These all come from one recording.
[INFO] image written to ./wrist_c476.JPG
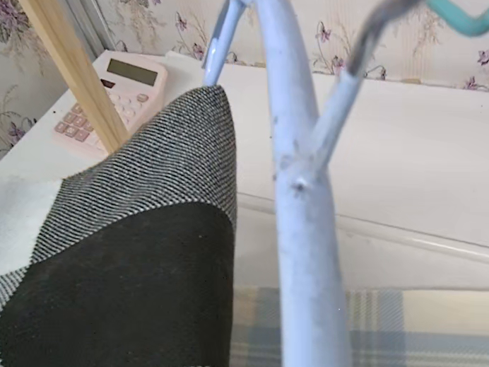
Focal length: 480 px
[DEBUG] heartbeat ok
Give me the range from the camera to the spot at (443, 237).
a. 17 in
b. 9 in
a
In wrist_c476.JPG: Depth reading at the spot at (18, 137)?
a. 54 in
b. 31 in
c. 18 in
b
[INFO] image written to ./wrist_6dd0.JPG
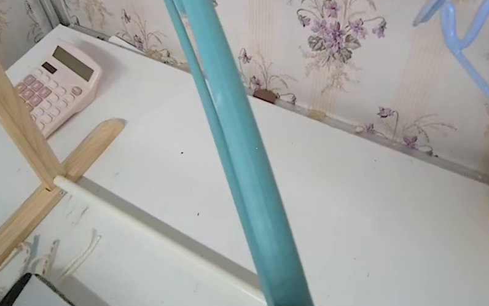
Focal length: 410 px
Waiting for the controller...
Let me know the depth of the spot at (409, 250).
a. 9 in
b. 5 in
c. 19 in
c
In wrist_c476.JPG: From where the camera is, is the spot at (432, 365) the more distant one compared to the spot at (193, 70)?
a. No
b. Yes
a
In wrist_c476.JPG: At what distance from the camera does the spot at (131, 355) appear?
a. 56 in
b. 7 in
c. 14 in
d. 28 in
b
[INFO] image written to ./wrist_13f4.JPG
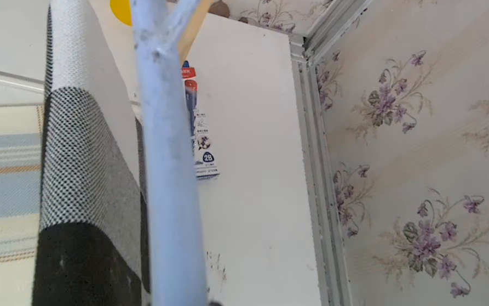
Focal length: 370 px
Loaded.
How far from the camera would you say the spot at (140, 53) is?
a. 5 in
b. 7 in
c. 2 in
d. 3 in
d
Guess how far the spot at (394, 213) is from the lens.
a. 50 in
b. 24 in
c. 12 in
b
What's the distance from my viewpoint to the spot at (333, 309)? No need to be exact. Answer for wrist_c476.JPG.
3 in
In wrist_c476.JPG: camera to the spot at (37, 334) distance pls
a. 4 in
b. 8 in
b
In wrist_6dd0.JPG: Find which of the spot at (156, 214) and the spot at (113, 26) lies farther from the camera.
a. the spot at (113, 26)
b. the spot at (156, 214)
a
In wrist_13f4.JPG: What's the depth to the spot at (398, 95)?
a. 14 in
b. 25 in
b
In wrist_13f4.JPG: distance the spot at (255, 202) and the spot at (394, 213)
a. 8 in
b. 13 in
a
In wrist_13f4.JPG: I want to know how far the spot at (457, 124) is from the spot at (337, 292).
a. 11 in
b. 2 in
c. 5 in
a
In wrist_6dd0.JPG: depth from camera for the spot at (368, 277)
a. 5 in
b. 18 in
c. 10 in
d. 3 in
b
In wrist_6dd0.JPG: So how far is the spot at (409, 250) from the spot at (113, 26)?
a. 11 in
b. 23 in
b
